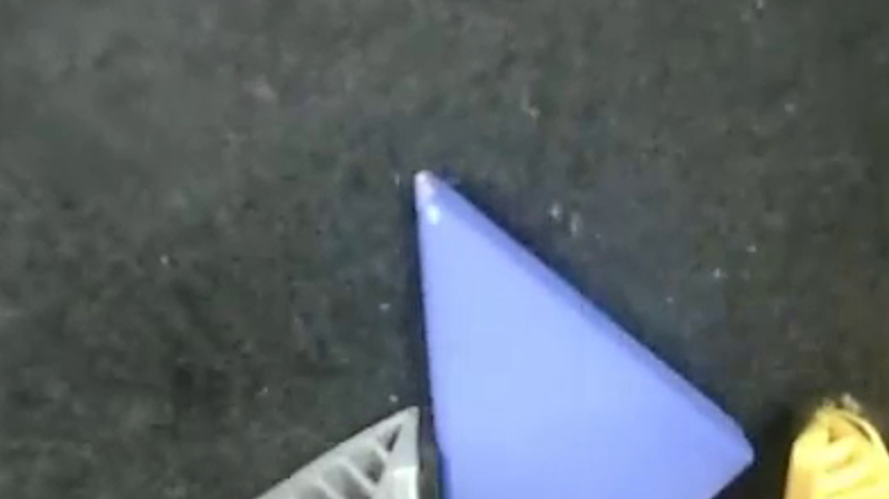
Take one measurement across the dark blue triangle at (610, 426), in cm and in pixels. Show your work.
Actual size ≈ 3.1 cm
Edge pixels: (437, 443), (728, 415)
Apparent size = √((728 − 437)² + (443 − 415)²) = 292 px
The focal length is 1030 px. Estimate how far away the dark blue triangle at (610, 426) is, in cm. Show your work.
Distance = focal length × actual size / apparent size = 1030 × 3.1 / 292 = 10.9 cm
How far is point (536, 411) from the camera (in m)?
0.105
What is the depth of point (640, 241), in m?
0.107
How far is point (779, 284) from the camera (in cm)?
11.0
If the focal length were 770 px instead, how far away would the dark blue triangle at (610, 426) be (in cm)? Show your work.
Distance = focal length × actual size / apparent size = 770 × 3.1 / 292 = 8.2 cm
